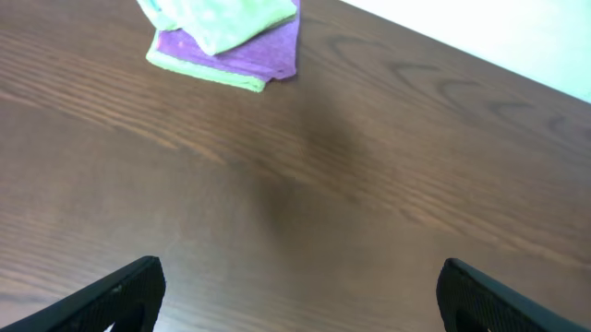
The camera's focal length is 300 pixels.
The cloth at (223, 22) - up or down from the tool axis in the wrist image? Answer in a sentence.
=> In the wrist camera image, pointing straight at the cloth at (223, 22) requires the gripper to move up.
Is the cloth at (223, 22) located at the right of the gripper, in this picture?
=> No
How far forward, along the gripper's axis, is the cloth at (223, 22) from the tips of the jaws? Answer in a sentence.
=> In the pointing direction, the distance still to close between the jaws and the cloth at (223, 22) is 0.300 metres.
